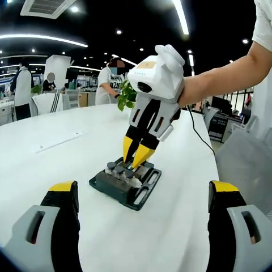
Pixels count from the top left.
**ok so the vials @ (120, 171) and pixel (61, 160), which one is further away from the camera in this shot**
Pixel (61, 160)

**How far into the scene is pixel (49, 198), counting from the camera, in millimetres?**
65mm

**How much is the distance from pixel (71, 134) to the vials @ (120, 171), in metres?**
0.406m

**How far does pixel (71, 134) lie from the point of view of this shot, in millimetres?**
522mm

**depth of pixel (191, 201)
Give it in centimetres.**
23.5cm

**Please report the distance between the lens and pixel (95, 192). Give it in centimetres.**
24.4cm

